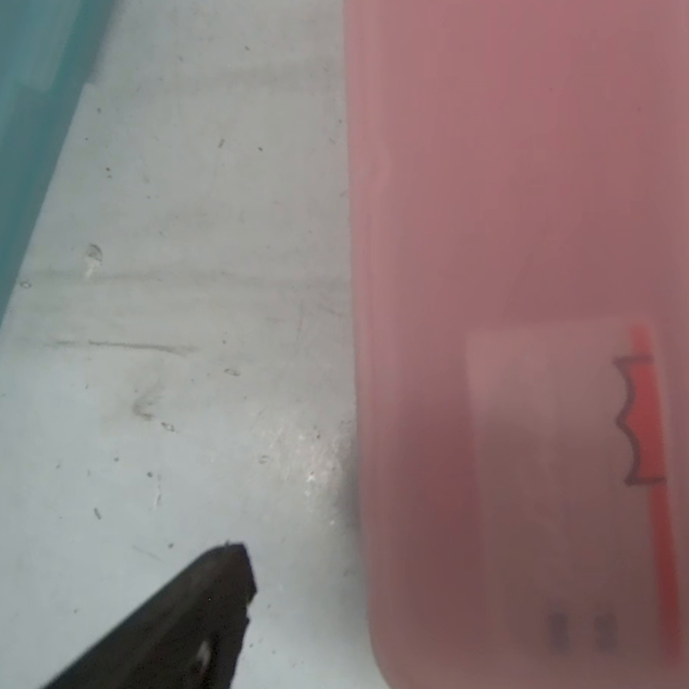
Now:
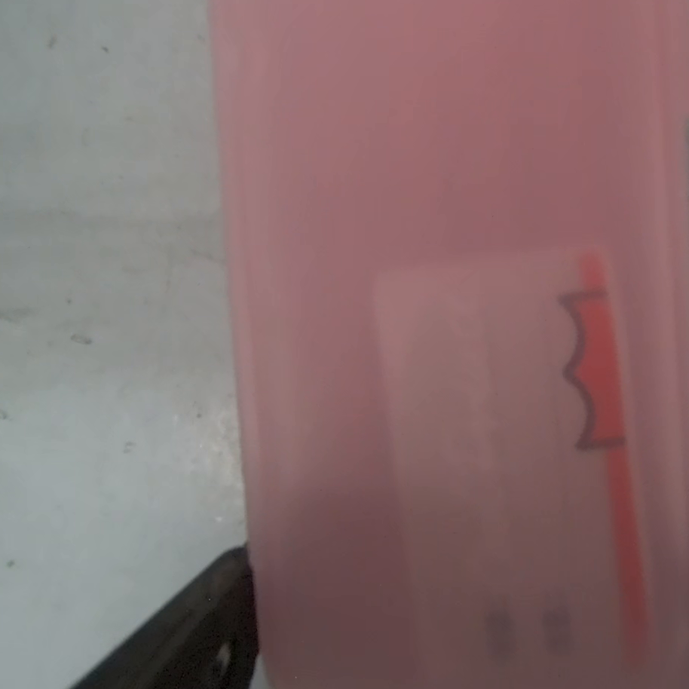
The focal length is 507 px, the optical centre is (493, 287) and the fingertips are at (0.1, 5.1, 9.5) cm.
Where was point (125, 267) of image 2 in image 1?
[268, 317]
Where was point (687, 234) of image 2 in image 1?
out of view
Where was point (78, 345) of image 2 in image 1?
[229, 376]
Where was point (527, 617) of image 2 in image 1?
[581, 619]
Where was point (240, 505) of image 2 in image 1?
[350, 512]
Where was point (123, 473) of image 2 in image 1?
[258, 479]
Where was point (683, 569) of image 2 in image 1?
out of view
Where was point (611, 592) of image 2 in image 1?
[651, 606]
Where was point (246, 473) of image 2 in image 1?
[358, 486]
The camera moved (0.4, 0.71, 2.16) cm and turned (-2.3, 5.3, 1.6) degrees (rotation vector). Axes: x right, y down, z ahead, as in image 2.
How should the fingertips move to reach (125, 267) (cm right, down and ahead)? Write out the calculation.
Match in image 1: (268, 317)
Lens distortion: small
With the camera's turn undone = (268, 317) rotated by (2.3, -5.3, -1.6) degrees = (210, 305)
Disparity in x = 210 − 125 = 85 px
Pixels from centre = 210 − 493 = -283 px
Depth = (focal length × move right − pixels from centre × move ahead) / disparity = (507 × 0.4 − (-283) × 2.16) / 85 = (202.8 − (-611.28)) / 85 = 814.08 / 85 = 9.6 cm
Right of the camera = (x − centre x) × depth / focal length = (125 − 493) × 9.6 / 507 = -7.0 cm
Down from the camera = (y − centre y) × depth / focal length = (267 − 287) × 9.6 / 507 = -0.4 cm
Offset = (right, down, depth) − fingertips = (-7.0, -0.4, 9.6) − (0.1, 5.1, 9.5) = (-7.1, -5.5, 0.1) cm
Would closing now pinch that exact spot? no
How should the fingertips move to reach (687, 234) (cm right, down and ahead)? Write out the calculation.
Match in image 1: out of view, so can't triangulate
Estimated depth ≈ 9.5 cm
Right of the camera = (x − centre x) × depth / focal length = (687 − 493) × 9.5 / 507 = 3.6 cm
Down from the camera = (y − centre y) × depth / focal length = (234 − 287) × 9.5 / 507 = -1.0 cm
Offset = (right, down, depth) − fingertips = (3.6, -1.0, 9.5) − (0.1, 5.1, 9.5) = (3.5, -6.1, 0.0) cm
Would closing now pinch that exact spot? no
